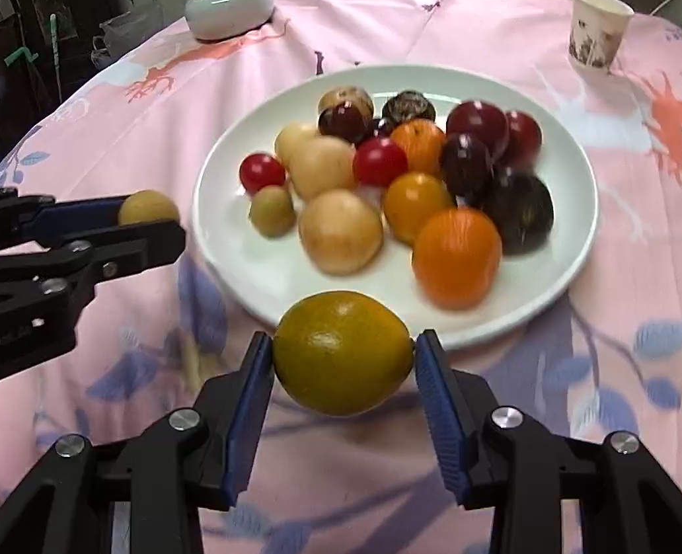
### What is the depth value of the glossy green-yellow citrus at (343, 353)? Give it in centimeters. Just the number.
11.1

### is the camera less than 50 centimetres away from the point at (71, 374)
Yes

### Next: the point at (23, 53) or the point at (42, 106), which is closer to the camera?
point at (23, 53)

